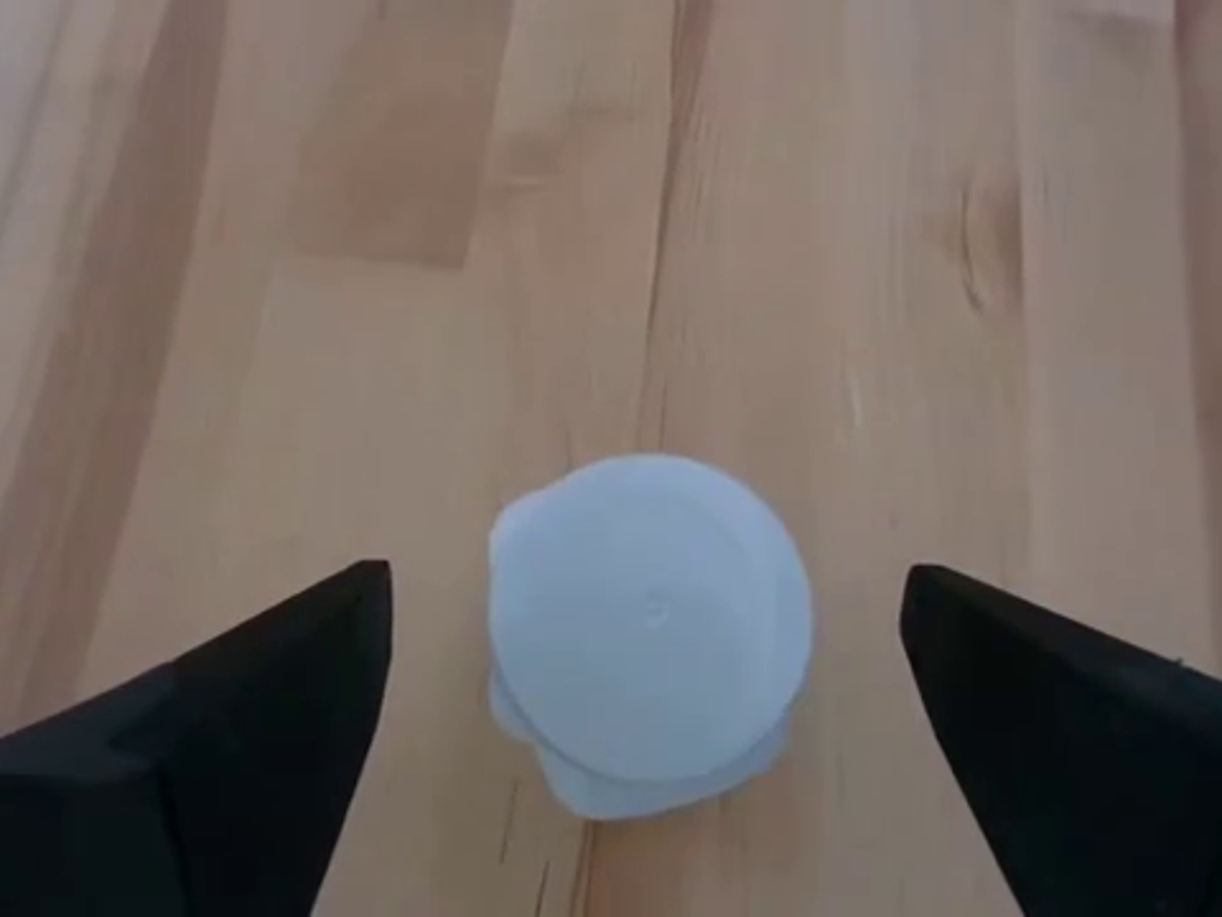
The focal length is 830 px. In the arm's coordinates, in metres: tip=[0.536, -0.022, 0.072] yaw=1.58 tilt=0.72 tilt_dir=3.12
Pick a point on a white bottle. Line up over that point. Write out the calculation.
White bottle: at (650, 589)
Spot straight below the gripper: (667, 610)
Gap right in the picture ≈ -0.004 m
Gap up in the picture ≈ 0.000 m
Picture right, in the arm's axes = (cos(yaw), sin(yaw)) = (cos(1.58), sin(1.58)) = (-0.009, 1.000)
Picture up, in the arm's axes = (-sin(yaw), cos(yaw)) = (-1.000, -0.009)
Move = gap right * picture right + gap up * picture up = -0.004 * (-0.009, 1.000) + 0.000 * (-1.000, -0.009) = (0.000, -0.004) m
New position = tip + move = (0.536, -0.022) + (0.000, -0.004) = (0.536, -0.026) m
Distance to move = sqrt(0.000^2 + (-0.004)^2) = 0.004 m
Lined up to begin with (within 0.02 m)? 0.004 < 0.02, so yes
